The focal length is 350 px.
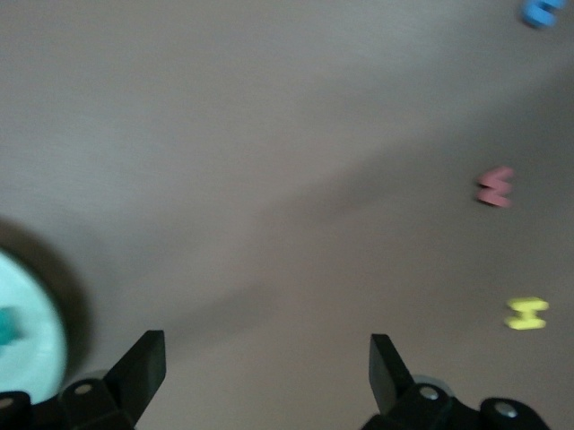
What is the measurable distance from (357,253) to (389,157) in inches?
3.57

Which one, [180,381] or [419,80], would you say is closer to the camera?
[419,80]

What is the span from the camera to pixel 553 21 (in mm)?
282

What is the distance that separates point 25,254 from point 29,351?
3.42 inches

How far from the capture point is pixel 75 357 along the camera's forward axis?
317 mm

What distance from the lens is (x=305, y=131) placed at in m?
0.29

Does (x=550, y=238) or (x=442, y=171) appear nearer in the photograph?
(x=442, y=171)

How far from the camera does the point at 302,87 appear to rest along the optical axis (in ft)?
0.91

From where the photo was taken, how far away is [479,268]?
334 millimetres

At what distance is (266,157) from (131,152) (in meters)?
0.11

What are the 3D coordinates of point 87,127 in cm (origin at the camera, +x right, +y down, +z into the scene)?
(-15.8, -7.2, 27.0)

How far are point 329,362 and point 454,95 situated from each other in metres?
0.27

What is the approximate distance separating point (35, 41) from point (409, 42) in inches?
11.13

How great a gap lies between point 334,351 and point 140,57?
0.31 m

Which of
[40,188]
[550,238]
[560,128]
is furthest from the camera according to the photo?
[550,238]

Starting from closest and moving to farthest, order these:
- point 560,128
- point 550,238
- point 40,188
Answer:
point 40,188 → point 560,128 → point 550,238

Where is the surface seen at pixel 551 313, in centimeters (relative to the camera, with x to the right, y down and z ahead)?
(27.0, 9.8, 35.6)

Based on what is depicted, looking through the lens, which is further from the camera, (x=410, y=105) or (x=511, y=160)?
(x=511, y=160)

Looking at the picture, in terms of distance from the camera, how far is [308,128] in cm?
28.6

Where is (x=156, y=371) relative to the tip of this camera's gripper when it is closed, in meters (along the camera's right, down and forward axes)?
(-0.044, 0.000, -0.023)

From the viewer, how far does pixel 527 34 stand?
28.3 cm

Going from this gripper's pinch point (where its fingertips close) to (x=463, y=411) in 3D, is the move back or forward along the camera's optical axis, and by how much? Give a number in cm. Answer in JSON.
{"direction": "back", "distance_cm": 6.1}

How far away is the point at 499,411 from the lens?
94 mm

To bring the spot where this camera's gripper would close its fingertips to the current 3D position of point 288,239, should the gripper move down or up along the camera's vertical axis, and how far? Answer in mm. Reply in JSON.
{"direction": "up", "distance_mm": 44}

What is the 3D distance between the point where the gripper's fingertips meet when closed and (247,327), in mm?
169

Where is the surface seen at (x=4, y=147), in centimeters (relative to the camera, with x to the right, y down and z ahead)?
(-22.2, -5.6, 26.8)

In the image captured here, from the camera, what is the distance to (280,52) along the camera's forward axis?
26.9 cm
